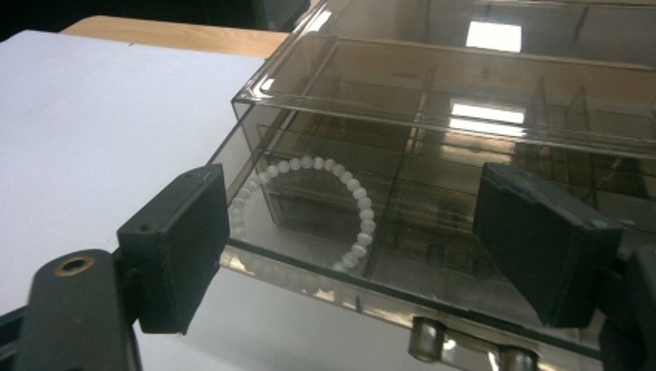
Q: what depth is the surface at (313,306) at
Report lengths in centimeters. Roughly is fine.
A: 20 cm
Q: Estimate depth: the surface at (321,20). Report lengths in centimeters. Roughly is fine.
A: 21 cm
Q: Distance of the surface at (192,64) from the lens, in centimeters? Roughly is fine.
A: 39 cm
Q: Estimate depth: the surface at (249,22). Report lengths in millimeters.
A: 1380 mm
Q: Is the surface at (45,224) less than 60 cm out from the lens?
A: yes
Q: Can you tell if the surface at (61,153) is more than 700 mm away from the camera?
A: no
